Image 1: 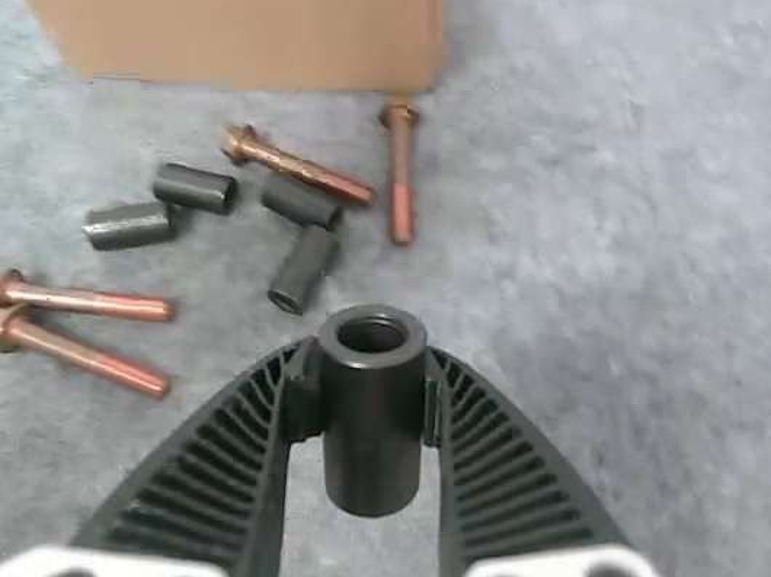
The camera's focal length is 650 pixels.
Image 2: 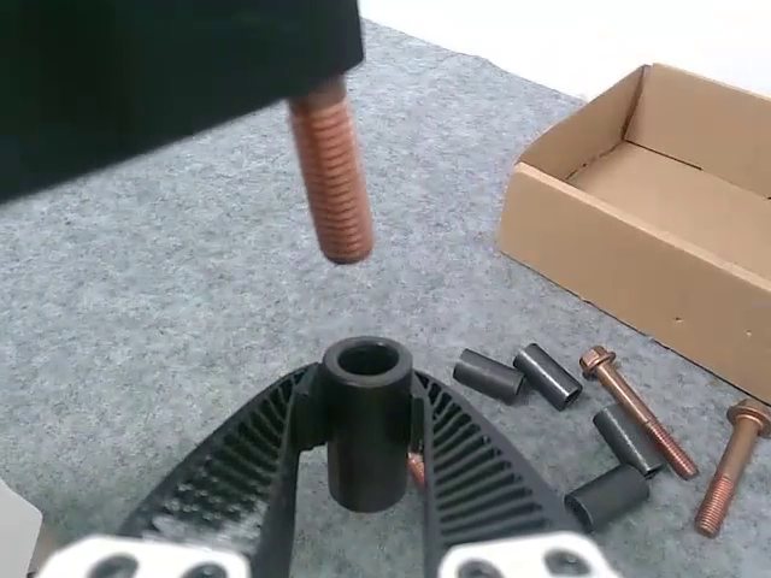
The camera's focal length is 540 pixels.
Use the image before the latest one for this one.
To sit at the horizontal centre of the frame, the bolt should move right.
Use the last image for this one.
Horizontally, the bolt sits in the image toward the right.
